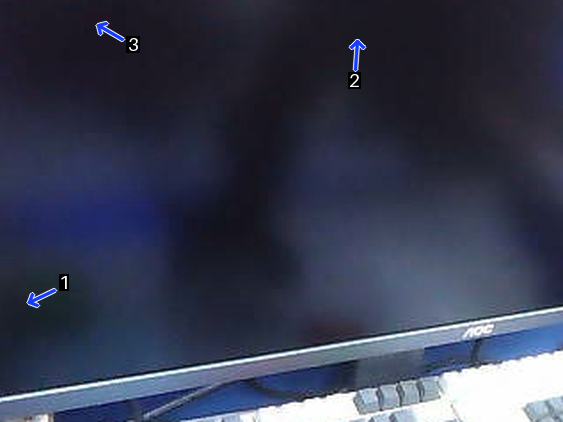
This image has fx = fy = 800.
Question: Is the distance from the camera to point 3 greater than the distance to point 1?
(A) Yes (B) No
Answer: B

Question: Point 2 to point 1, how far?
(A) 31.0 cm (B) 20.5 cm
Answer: B

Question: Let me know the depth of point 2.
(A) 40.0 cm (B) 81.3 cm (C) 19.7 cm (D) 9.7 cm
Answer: A

